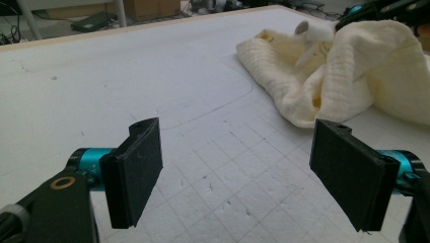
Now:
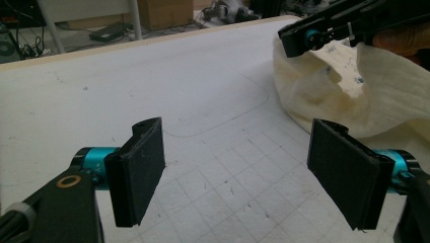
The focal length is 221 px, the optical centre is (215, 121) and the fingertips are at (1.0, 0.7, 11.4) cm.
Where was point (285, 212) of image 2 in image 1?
[267, 208]
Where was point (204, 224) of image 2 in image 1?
[179, 224]
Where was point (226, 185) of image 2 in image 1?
[205, 181]
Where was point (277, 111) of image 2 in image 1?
[261, 102]
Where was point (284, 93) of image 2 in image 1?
[272, 86]
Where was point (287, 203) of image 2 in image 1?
[269, 198]
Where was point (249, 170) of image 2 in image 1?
[230, 164]
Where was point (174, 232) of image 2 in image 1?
[145, 234]
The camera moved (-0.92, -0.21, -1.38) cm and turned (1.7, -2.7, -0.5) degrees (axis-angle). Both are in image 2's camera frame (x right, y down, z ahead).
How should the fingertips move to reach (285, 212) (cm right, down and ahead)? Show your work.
In image 1: (267, 208)
Lens distortion: small
Corrected for the turn = (267, 208) rotated by (-1.7, 2.7, 0.5) degrees = (278, 217)
Parallax in x = 278 − 285 = -7 px, too small to triangulate
Estimated depth ≈ 15.9 cm
Right of the camera = (x − centre x) × depth ÷ focal length = (285 − 215) × 15.9 ÷ 221 = 5.0 cm
Down from the camera = (y − centre y) × depth ÷ focal length = (212 − 121) × 15.9 ÷ 221 = 6.5 cm
Offset = (right, down, depth) − fingertips = (5.0, 6.5, 15.9) − (1.0, 0.7, 11.4) = (4.0, 5.8, 4.5) cm
Between the fingers? no
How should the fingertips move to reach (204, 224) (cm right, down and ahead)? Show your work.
In image 1: (179, 224)
Lens distortion: small
Corrected for the turn = (179, 224) rotated by (-1.7, 2.7, 0.5) degrees = (188, 231)
Parallax in x = 188 − 204 = -16 px
Pixels from centre = 188 − 215 = -27 px
Depth = (focal length × move right − pixels from centre × move ahead) ÷ parallax = (221 × (-0.92) − (-27) × (-1.38)) ÷ (-16) = (-203.32 − 37.26) ÷ (-16) = -240.58 ÷ (-16) = 15.0 cm
Right of the camera = (x − centre x) × depth ÷ focal length = (204 − 215) × 15.0 ÷ 221 = -0.7 cm
Down from the camera = (y − centre y) × depth ÷ focal length = (224 − 121) × 15.0 ÷ 221 = 7.0 cm
Offset = (right, down, depth) − fingertips = (-0.7, 7.0, 15.0) − (1.0, 0.7, 11.4) = (-1.7, 6.3, 3.6) cm
Between the fingers? no
